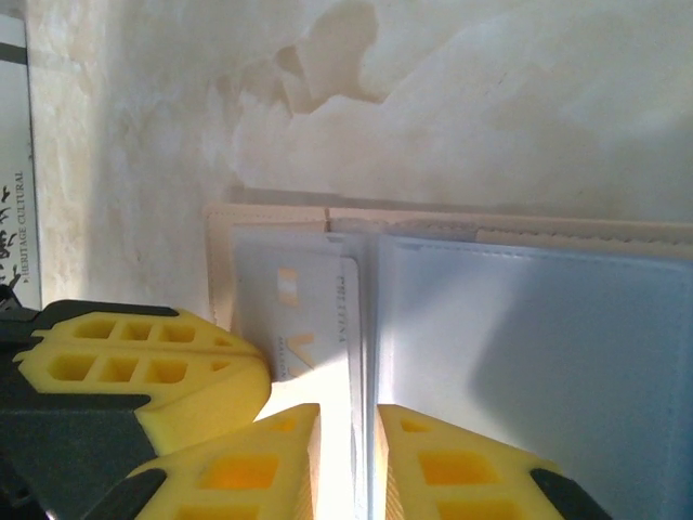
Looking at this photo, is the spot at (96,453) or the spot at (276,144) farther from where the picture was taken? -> the spot at (276,144)
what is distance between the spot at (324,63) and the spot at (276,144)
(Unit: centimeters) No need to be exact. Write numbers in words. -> three centimetres
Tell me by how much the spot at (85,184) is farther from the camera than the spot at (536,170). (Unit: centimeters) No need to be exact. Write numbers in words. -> nineteen centimetres
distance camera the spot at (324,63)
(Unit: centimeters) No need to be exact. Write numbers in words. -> twelve centimetres
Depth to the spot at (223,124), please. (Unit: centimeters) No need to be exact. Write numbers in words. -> fifteen centimetres
